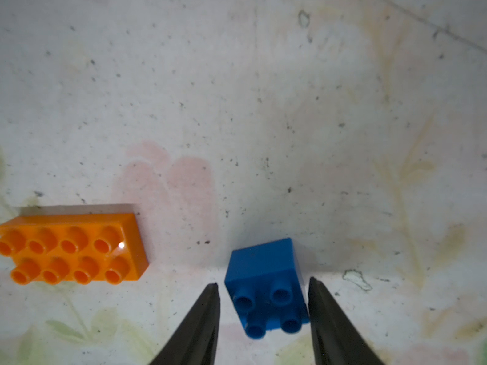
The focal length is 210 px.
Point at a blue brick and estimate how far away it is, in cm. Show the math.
Location: (265, 276)
Endpoints: (231, 298), (300, 283)
Size in the image = √((300 - 231)² + (298 - 283)²) = 71 px
Real size ≈ 2.9 cm
Depth = focal length · real size / size in the image = 210 · 2.9 / 71 = 8.6 cm
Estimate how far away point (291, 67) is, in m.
0.08
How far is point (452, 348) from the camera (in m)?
0.12
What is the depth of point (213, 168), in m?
0.09
